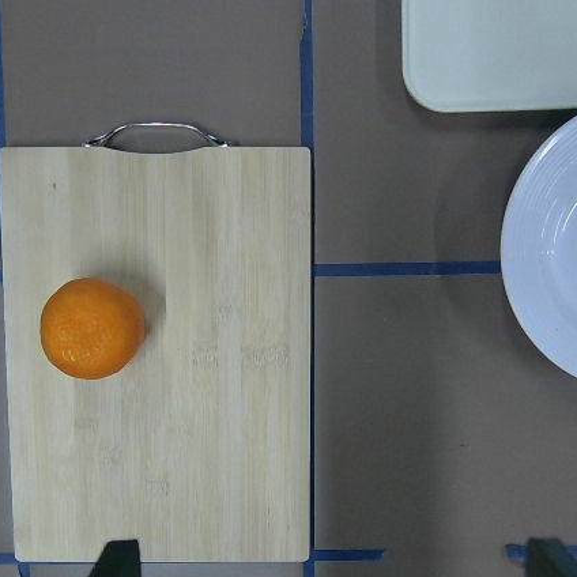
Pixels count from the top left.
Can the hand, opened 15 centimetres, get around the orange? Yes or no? yes
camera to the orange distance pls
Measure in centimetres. 43.3
